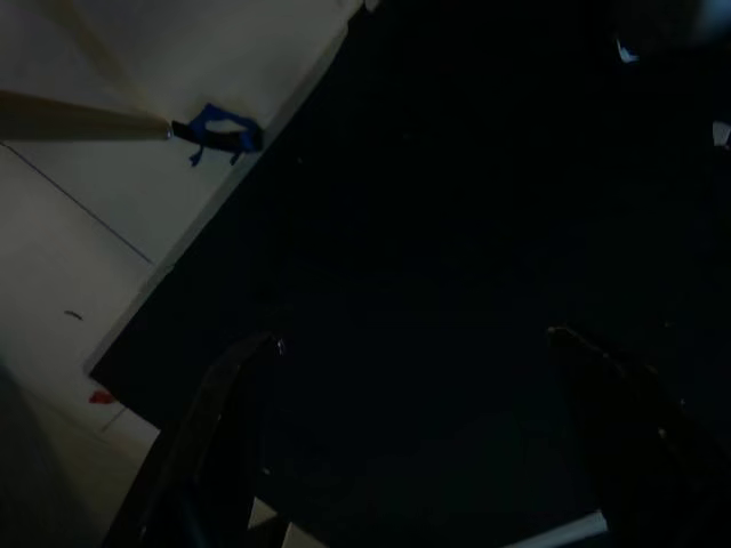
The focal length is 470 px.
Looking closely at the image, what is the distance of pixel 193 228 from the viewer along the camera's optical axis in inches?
11.37

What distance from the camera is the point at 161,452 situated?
67 millimetres

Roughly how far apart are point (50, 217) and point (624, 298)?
36.2cm

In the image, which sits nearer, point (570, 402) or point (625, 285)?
point (570, 402)

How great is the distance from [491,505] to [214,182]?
0.326 metres

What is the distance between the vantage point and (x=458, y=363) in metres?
0.309

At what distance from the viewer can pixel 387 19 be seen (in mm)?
220

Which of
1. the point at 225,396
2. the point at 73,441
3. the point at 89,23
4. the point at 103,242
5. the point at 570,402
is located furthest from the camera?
the point at 73,441

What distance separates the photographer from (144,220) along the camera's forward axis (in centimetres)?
29.2

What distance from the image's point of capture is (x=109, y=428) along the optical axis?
392 millimetres

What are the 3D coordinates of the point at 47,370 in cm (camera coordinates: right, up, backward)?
(-25.5, -7.7, -36.7)

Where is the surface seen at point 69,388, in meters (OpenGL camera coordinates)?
(-0.243, -0.094, -0.374)

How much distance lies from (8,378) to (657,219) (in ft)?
1.573

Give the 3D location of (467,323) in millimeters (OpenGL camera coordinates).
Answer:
(62, -32, -293)

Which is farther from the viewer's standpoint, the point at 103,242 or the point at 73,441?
the point at 73,441

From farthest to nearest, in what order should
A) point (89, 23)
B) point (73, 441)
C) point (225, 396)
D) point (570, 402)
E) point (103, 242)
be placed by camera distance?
point (73, 441) → point (103, 242) → point (89, 23) → point (570, 402) → point (225, 396)

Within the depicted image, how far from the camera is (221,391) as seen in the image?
0.253 feet

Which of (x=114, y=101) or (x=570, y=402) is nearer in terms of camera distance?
(x=570, y=402)

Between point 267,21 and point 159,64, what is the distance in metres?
0.065

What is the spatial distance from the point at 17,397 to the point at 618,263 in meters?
0.464

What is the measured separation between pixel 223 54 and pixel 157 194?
0.095m

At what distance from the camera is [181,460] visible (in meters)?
0.065

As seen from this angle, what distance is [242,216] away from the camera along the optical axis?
27.9 centimetres
